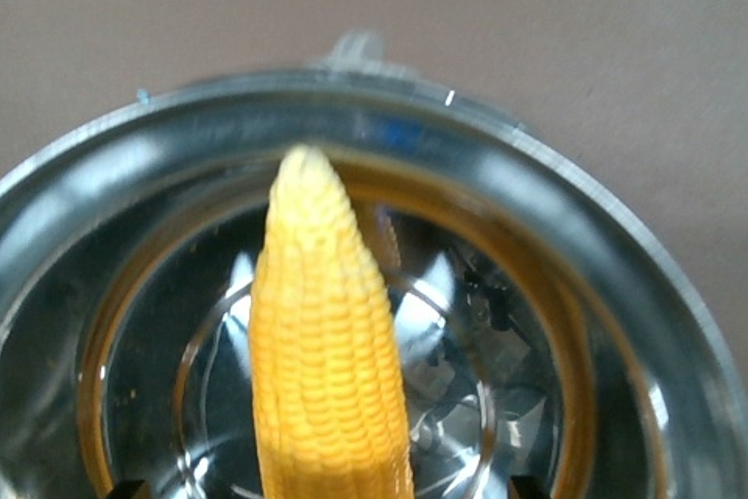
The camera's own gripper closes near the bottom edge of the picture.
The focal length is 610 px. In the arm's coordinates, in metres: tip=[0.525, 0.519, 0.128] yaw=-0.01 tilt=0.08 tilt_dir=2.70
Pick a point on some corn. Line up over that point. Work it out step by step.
Corn: at (332, 438)
Where the gripper would land: (338, 470)
Error right in the image ≈ -0.001 m
Error up in the image ≈ 0.010 m
Image right, in the arm's axes = (cos(yaw), sin(yaw)) = (cos(-0.01), sin(-0.01)) = (1.000, -0.010)
Image up, in the arm's axes = (-sin(yaw), cos(yaw)) = (0.010, 1.000)
Move = error right · image right + error up · image up = -0.001 · (1.000, -0.010) + 0.010 · (0.010, 1.000) = (-0.001, 0.010) m
New position = tip + move = (0.525, 0.519) + (-0.001, 0.010) = (0.524, 0.529) m
Length of the move = √((-0.001)² + 0.010²) = 0.010 m
Lined up already (within 0.02 m)? 0.010 < 0.02, so yes
